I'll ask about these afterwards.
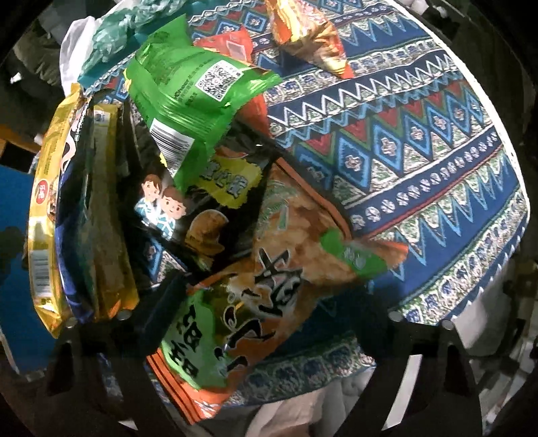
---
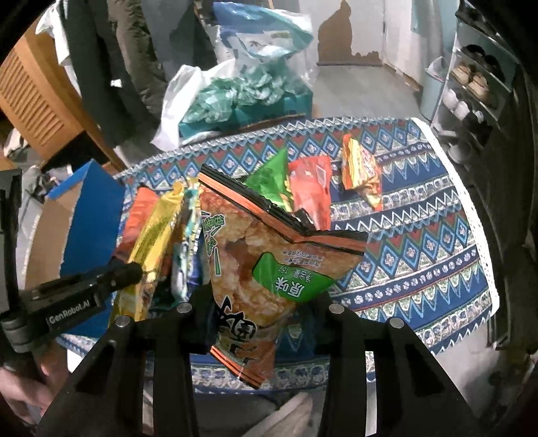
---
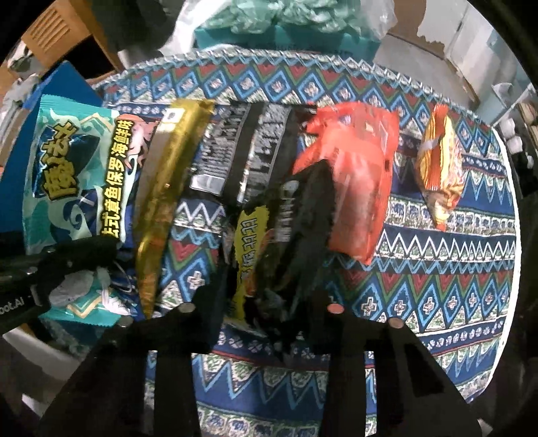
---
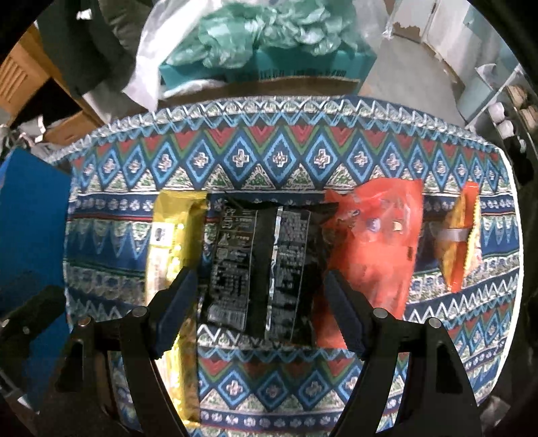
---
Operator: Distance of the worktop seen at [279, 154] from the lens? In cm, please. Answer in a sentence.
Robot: The range from the camera to the worktop seen at [279, 154] is 17.2 centimetres.
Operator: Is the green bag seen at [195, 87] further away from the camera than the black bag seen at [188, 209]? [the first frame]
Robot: no
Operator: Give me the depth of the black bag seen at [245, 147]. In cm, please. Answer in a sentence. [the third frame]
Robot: Looking through the camera, the black bag seen at [245, 147] is about 15.2 centimetres away.
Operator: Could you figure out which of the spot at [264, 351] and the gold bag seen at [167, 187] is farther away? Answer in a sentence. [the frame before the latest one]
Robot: When the spot at [264, 351] and the gold bag seen at [167, 187] are compared by camera distance, the farther is the gold bag seen at [167, 187].
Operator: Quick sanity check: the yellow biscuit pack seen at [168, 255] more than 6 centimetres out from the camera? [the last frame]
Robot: yes
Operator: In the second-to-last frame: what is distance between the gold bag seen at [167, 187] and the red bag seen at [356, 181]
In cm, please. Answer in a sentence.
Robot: The direct distance between the gold bag seen at [167, 187] and the red bag seen at [356, 181] works out to 14.6 centimetres.
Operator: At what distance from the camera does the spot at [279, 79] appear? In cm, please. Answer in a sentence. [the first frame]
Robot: The distance from the camera to the spot at [279, 79] is 6.9 centimetres.
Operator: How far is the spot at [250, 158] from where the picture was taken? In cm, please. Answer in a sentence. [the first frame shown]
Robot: The camera is separated from the spot at [250, 158] by 11.5 centimetres.
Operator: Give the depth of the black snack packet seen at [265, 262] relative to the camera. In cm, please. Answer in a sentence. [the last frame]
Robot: Relative to the camera, the black snack packet seen at [265, 262] sits at a depth of 13.3 centimetres.
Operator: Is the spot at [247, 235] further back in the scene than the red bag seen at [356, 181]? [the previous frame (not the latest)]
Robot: no
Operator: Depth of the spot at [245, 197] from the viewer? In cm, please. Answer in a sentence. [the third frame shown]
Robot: The estimated depth of the spot at [245, 197] from the camera is 14.6 centimetres.
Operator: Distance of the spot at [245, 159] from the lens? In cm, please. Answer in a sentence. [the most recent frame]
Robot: Along the camera's viewing axis, the spot at [245, 159] is 17.4 centimetres out.
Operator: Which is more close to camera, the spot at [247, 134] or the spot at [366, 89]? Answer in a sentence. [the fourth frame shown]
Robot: Comparing the spot at [247, 134] and the spot at [366, 89], the smaller distance from the camera belongs to the spot at [247, 134].
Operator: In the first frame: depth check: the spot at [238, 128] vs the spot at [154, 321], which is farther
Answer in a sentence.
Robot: Of the spot at [238, 128] and the spot at [154, 321], the one with the larger depth is the spot at [238, 128].
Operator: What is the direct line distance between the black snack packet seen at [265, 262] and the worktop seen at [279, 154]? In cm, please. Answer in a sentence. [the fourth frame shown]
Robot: Taking depth into account, the black snack packet seen at [265, 262] and the worktop seen at [279, 154] are 9.2 centimetres apart.
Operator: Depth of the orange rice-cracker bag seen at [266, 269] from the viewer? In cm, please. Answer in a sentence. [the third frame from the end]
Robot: Looking through the camera, the orange rice-cracker bag seen at [266, 269] is about 8.2 centimetres away.
